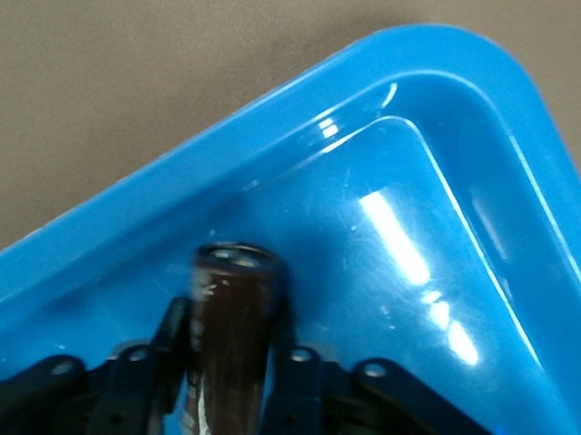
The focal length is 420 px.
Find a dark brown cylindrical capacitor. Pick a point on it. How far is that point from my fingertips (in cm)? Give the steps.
Where the fingertips would meet: pixel (228, 337), depth ≈ 16.4 cm
Dark brown cylindrical capacitor: pixel (230, 333), depth ≈ 12.5 cm
Forward = object depth − fingertip depth = 12.5 − 16.4 = -3.9 cm
Right of the fingertips ≈ 0.3 cm
Down from the fingertips ≈ -1.6 cm
Straight-line distance = √(forward² + right² + down²) = √((-3.9)² + 0.3² + (-1.6)²) = 4.2 cm
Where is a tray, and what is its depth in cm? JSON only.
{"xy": [230, 153], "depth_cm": 11.5}
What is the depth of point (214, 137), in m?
0.115
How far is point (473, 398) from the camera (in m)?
0.157
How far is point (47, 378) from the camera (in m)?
0.105
